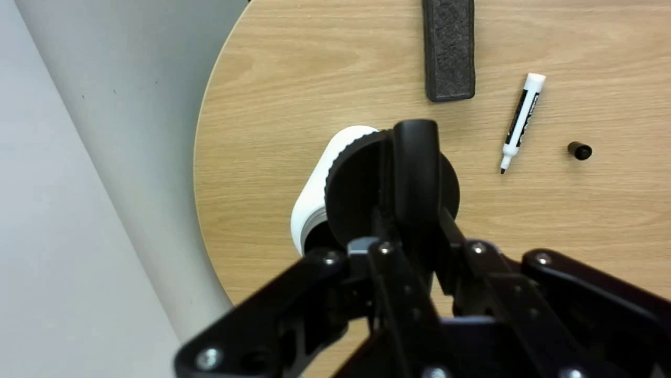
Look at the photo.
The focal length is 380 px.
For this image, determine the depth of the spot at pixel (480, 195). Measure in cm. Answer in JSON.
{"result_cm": 49.4}
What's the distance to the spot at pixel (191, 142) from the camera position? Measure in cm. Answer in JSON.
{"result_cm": 61.4}
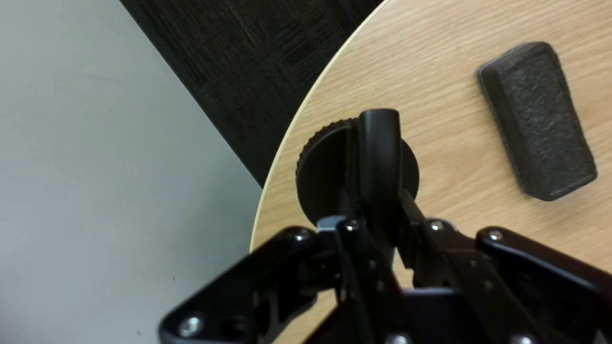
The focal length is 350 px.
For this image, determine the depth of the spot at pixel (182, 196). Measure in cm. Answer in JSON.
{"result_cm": 55.2}
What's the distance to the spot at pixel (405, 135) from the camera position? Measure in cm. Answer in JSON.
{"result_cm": 31.2}
